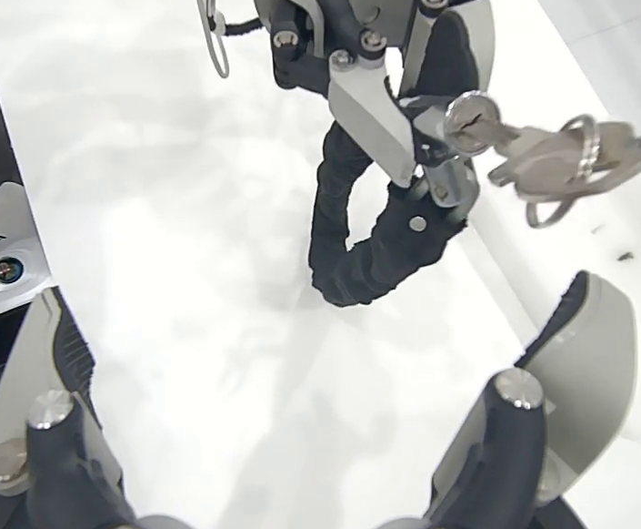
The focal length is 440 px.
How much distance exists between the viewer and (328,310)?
42.9 centimetres

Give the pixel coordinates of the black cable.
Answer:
[362,256]

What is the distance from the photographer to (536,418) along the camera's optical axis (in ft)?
0.262

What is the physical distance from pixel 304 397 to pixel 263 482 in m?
0.085

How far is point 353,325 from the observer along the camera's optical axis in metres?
0.427

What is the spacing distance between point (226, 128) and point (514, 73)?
0.321 meters

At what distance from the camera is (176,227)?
0.436 m

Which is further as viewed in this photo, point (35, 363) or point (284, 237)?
point (284, 237)

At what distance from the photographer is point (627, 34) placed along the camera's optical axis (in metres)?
1.185

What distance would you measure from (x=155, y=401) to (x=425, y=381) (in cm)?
25.9

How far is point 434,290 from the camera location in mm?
435

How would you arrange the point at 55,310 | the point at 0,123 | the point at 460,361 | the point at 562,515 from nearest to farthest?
the point at 562,515
the point at 55,310
the point at 460,361
the point at 0,123

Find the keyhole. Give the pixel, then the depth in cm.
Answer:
(465, 118), 13.7 cm

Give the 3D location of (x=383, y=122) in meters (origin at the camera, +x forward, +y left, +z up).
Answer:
(0.156, -0.021, 0.051)

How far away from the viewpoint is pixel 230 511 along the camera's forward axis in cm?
39.2

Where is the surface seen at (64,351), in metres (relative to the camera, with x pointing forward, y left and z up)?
(0.098, 0.060, -0.020)

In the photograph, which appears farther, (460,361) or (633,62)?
(633,62)

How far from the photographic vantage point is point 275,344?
1.382 feet

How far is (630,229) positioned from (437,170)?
0.381 m
